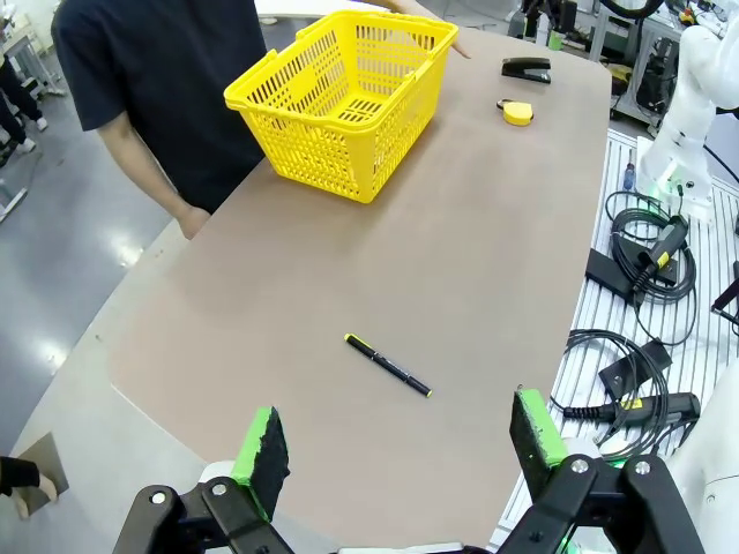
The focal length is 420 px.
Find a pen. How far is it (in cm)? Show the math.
Position in the image: (389, 365)
Edges: (345, 335), (430, 395)
Size in pixels = √((430 - 345)² + (395 - 335)²) = 104 px
Real size ≈ 13.3 cm
Depth = focal length × real size / size in pixels = 420 × 13.3 / 104 = 53.7 cm
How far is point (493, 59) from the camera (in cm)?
89.8
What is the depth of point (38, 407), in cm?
142.9
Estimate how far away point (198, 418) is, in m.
0.501
